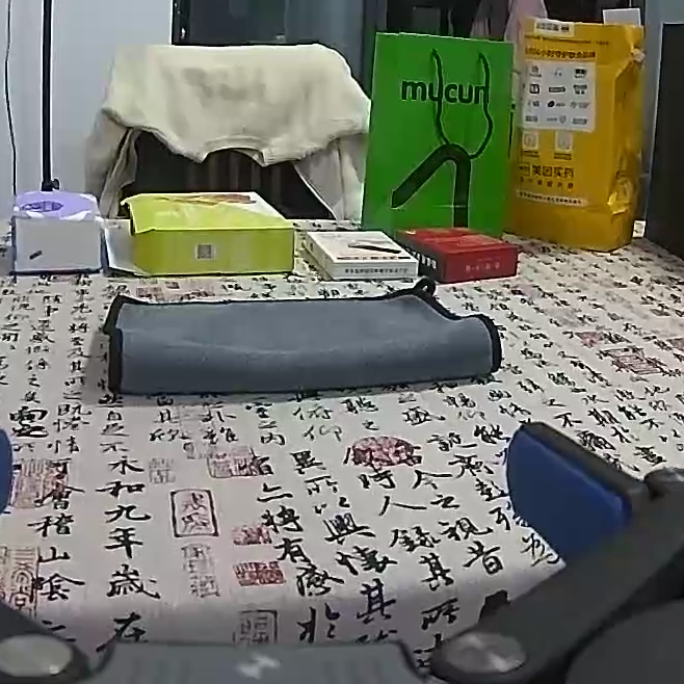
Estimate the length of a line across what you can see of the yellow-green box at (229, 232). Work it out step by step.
True size: about 17.0 cm
Edge pixels: (132, 235), (293, 231)
Size in pixels = sqrt((293 - 132)^2 + (235 - 231)^2) = 161 px
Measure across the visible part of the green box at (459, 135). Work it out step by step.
True size: about 18.7 cm
Edge pixels: (369, 130), (510, 138)
Size in pixels = sqrt((510 - 369)^2 + (138 - 130)^2) = 141 px
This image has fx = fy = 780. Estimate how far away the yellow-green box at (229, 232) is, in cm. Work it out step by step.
Depth = focal length * true size / size in pixels = 780 * 17.0 / 161 = 82.4 cm
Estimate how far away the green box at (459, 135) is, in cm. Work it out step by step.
Depth = focal length * true size / size in pixels = 780 * 18.7 / 141 = 103.4 cm
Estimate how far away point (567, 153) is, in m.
0.971
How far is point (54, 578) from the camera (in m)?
0.328
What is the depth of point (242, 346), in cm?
54.6
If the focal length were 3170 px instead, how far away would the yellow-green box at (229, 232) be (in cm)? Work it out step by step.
Depth = focal length * true size / size in pixels = 3170 * 17.0 / 161 = 334.7 cm
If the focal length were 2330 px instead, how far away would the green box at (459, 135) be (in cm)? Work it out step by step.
Depth = focal length * true size / size in pixels = 2330 * 18.7 / 141 = 309.0 cm
